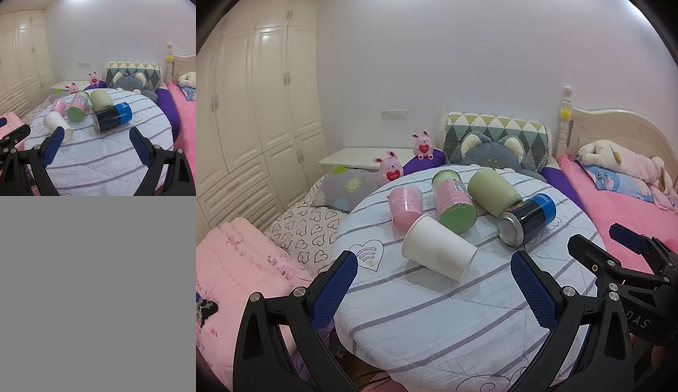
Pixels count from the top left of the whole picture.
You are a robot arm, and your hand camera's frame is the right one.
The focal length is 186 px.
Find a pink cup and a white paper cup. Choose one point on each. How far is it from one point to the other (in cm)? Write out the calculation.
Pink cup: at (405, 206), depth ≈ 31.0 cm
White paper cup: at (438, 247), depth ≈ 22.8 cm
Offset in the image plane ≈ 7.0 cm
Depth offset = 31.0 - 22.8 = 8.2 cm
Distance = sqrt(offset in the image plane^2 + depth offset^2) = sqrt(7.0^2 + 8.2^2) = 10.8 cm
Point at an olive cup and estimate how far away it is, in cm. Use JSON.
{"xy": [493, 191], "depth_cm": 34.1}
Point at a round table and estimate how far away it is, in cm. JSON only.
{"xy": [437, 316], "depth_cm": 19.4}
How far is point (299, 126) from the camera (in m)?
1.393
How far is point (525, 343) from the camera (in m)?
0.145
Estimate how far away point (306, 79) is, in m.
1.261
